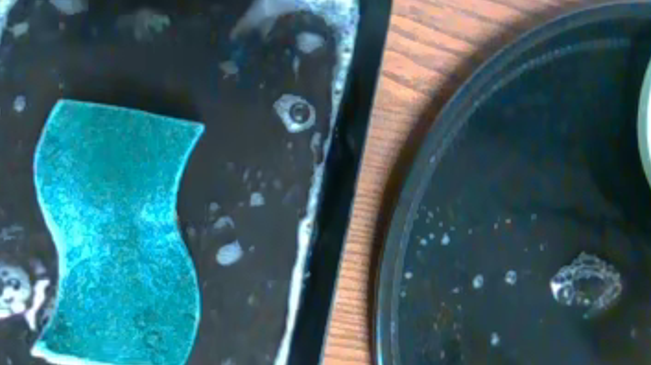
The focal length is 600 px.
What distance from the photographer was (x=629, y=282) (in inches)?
14.63

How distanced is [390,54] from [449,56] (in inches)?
1.43

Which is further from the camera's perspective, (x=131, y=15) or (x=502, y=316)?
(x=502, y=316)

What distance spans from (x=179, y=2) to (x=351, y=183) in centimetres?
12.2

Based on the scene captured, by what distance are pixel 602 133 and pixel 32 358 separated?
33.4 centimetres

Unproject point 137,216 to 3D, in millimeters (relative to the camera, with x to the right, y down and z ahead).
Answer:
(-90, 16, 277)

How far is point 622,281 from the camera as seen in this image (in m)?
0.370

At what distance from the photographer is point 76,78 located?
274 millimetres

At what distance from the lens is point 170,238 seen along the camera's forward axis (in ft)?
0.921

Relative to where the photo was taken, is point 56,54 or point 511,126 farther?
point 511,126

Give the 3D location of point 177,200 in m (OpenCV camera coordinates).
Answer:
(-0.072, 0.008, 0.286)

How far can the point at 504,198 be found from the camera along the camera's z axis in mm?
347

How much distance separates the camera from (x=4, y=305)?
25.1 cm

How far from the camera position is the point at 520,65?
13.99 inches

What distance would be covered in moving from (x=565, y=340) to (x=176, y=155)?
0.239 metres

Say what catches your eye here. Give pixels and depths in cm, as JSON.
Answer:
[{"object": "teal sponge", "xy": [117, 238], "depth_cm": 27.3}]

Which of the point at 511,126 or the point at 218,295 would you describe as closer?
the point at 218,295

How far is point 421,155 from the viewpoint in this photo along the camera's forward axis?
0.325 m
